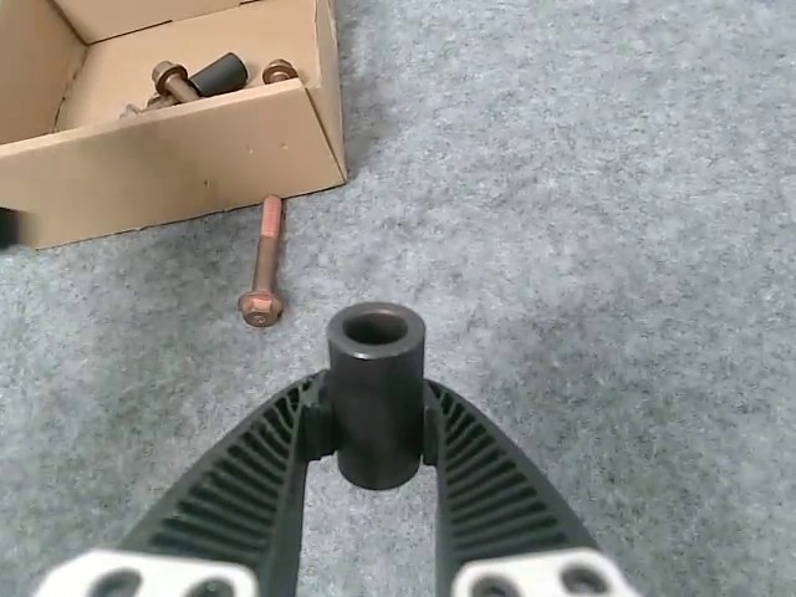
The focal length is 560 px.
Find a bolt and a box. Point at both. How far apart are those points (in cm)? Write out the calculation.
Bolt: pixel (169, 75), depth ~ 31.6 cm
Box: pixel (87, 173), depth ~ 27.0 cm
Offset across the image ~ 6.8 cm
Depth offset = 31.6 - 27.0 = 4.6 cm
Straight-line distance = sqrt(offset across the image**2 + depth offset**2) = sqrt(6.8**2 + 4.6**2) = 8.2 cm
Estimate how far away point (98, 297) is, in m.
0.292
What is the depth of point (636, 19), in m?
0.321
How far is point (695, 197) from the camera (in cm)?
25.9
